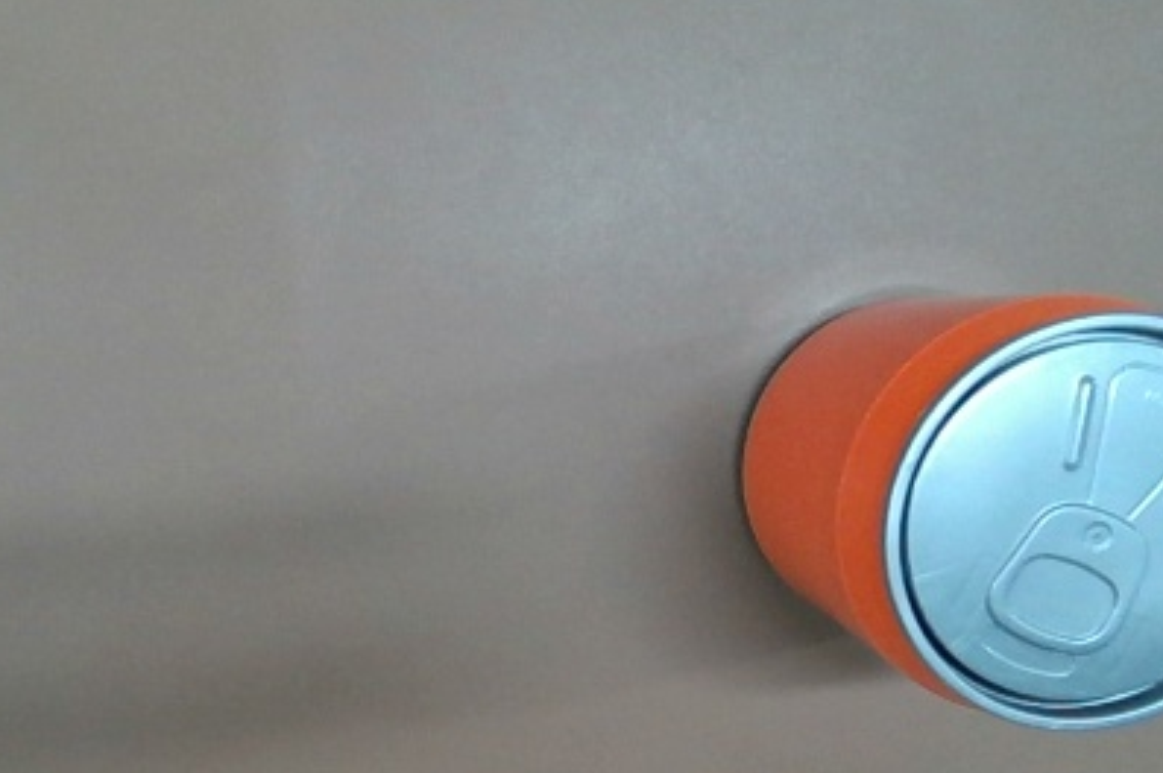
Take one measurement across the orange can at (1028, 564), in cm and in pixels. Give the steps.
Actual size ~ 17.0 cm
Edge pixels: (1028, 297), (1028, 724)
Apparent size = 724 - 297 = 427 px
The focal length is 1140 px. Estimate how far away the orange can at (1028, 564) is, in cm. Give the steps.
Distance = focal length * actual size / apparent size = 1140 * 17.0 / 427 = 45.4 cm
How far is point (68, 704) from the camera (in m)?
0.68
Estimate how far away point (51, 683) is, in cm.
67.9
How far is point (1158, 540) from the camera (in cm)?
43.5
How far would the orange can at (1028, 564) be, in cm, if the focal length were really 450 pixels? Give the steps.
Distance = focal length * actual size / apparent size = 450 * 17.0 / 427 = 17.9 cm
